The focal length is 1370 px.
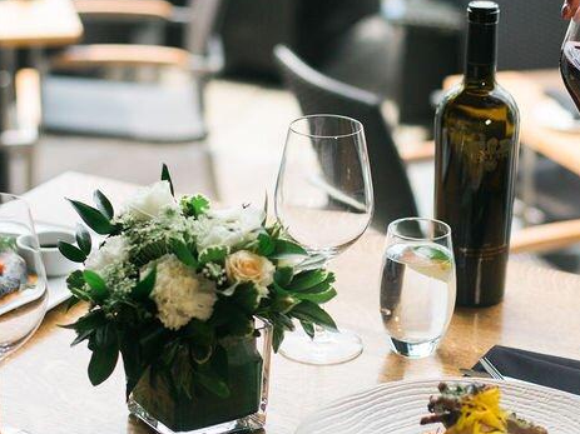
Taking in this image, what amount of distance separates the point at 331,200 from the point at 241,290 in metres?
0.24

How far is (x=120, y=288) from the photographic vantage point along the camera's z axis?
4.05 ft

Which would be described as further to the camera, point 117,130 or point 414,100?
point 414,100

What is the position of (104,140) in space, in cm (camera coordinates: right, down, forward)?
(-50, -21, 373)

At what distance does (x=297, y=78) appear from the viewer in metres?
2.38

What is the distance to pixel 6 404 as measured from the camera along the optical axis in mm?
1378

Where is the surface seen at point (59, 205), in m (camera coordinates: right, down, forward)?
(-0.31, -0.02, 1.87)

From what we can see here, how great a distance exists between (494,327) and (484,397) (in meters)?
0.38

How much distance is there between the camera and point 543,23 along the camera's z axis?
11.5ft

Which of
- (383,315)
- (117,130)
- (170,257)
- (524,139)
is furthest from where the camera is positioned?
(117,130)

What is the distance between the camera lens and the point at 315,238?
1.44m

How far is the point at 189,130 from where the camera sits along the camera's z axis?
3.75 metres

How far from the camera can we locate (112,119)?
3830 mm

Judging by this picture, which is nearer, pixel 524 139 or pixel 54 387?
pixel 54 387

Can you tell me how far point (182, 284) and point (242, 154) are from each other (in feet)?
12.0

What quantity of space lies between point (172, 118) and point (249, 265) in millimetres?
2681

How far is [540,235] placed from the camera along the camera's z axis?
246cm

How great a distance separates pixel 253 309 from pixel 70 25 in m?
2.47

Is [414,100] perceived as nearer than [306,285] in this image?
No

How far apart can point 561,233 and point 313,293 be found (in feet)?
4.11

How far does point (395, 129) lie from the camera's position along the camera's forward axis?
4.95m

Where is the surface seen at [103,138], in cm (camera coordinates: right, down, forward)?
(-51, -21, 372)

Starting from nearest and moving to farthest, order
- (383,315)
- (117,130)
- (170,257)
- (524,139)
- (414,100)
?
(170,257)
(383,315)
(524,139)
(117,130)
(414,100)
